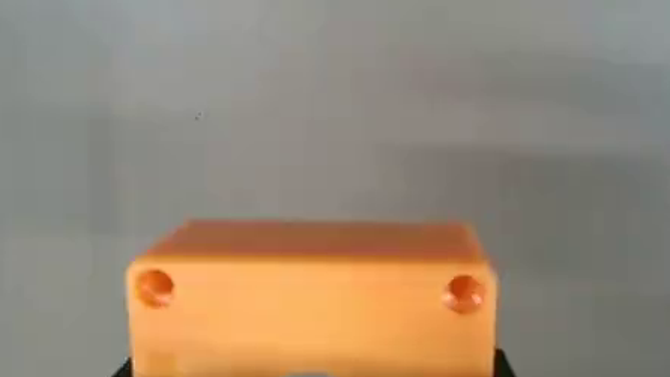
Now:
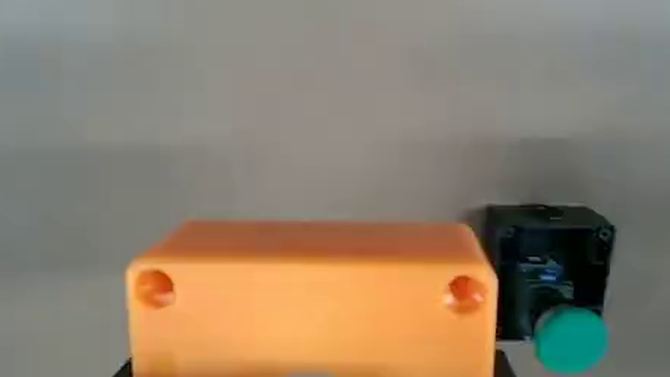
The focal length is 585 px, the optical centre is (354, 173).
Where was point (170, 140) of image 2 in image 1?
[632, 257]
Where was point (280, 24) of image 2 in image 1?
out of view
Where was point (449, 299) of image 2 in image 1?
moved
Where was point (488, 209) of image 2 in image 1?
out of view
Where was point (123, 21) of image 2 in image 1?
[622, 154]
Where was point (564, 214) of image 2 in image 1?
out of view
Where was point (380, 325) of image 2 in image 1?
moved
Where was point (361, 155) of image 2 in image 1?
out of view
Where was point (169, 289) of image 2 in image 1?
moved
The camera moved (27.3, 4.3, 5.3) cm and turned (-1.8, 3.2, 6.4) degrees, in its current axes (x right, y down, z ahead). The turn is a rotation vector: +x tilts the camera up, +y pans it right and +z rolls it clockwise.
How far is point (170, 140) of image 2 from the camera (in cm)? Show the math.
Match in image 1: (632, 257)
Lens distortion: small
Without the rotation = (632, 257) rotated by (1.8, -3.2, -6.4) degrees = (599, 208)
Disparity in x = 599 − 170 = 429 px
Pixels from centre = 599 − 354 = 245 px
Depth = (focal length × move right − pixels from centre × move ahead) ÷ disparity = (585 × 27.3 − 245 × 5.3) ÷ 429 = (15970.5 − 1298.5) ÷ 429 = 14672 ÷ 429 = 34.2 cm
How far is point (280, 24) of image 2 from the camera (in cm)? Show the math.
Match in image 1: out of view, so can't triangulate
Depth by eye ≈ 32.6 cm
